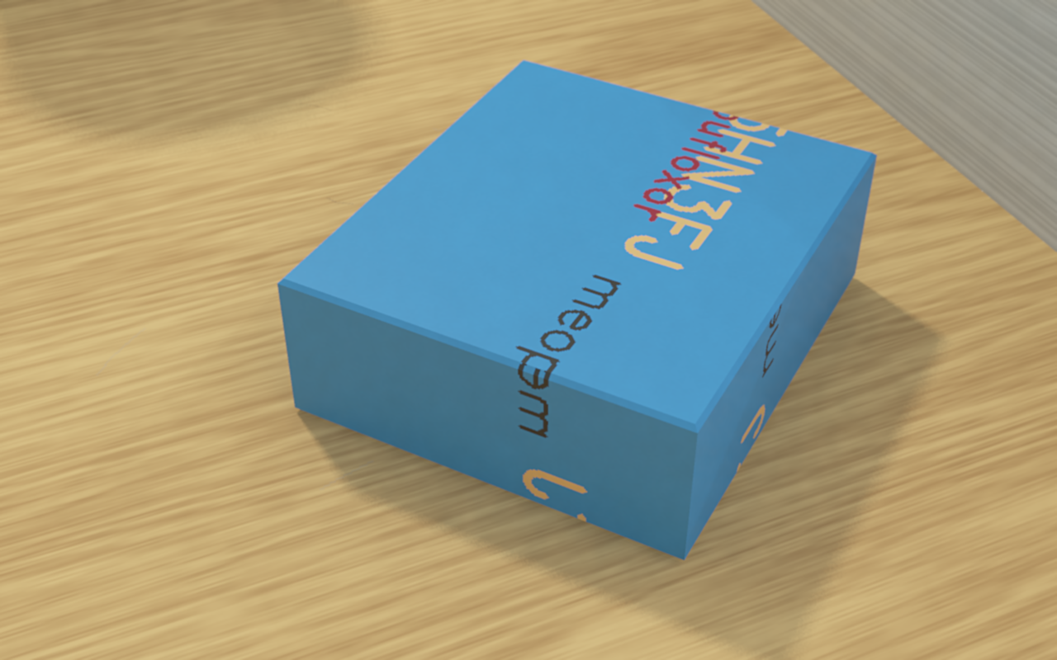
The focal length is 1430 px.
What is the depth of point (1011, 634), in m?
0.212
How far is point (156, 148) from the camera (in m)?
0.315
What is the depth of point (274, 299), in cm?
27.4
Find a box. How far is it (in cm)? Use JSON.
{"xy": [582, 297], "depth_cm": 22.7}
